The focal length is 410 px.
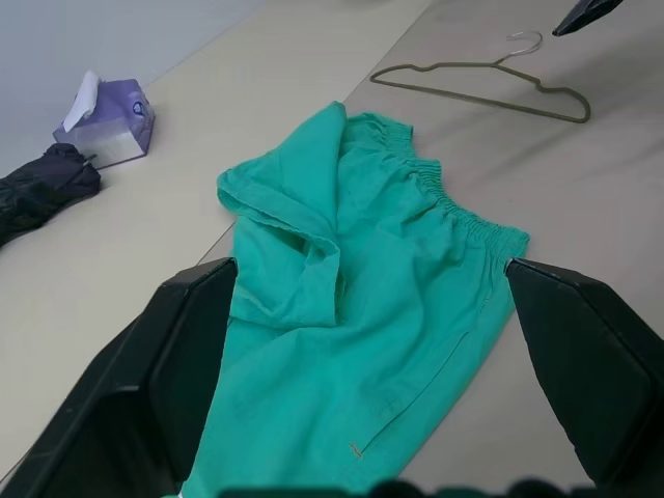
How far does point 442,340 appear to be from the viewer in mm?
272

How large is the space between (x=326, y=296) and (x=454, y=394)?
0.10m

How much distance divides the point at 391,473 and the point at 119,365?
0.681 feet

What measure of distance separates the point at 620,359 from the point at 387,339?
0.21 metres

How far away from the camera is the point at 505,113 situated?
438 millimetres

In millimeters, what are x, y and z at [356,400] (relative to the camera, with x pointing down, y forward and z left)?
(93, 252, -16)

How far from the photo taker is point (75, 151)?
0.49 meters

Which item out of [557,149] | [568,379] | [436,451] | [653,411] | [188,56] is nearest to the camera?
[653,411]

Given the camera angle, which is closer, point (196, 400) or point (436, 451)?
point (196, 400)

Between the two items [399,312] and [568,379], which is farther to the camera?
[399,312]

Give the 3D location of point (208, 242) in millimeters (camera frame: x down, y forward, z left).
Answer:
(-9, 401, 119)

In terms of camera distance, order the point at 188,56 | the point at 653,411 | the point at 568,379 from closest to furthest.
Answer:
the point at 653,411 < the point at 568,379 < the point at 188,56

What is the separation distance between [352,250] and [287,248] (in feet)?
0.18

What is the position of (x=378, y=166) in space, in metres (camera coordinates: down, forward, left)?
(-0.078, 0.378, -0.045)

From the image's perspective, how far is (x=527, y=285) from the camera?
0.306ft

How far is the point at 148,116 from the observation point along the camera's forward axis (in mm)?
582

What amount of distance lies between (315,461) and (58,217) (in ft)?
1.43

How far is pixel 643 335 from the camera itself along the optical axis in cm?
6.5

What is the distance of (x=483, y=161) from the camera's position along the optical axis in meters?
0.39

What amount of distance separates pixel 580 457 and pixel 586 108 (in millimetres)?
441

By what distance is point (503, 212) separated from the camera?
34.7 cm

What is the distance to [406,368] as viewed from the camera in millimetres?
264

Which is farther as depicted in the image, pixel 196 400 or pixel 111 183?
pixel 111 183
